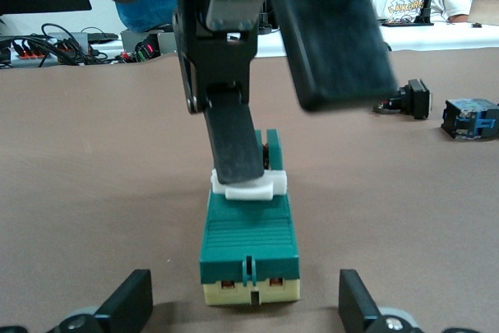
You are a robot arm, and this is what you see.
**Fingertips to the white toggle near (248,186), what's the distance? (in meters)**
Approximately 0.053m

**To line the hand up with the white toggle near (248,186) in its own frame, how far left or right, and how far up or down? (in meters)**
Right: 0.002m; up: 0.053m

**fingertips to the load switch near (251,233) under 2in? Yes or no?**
Yes

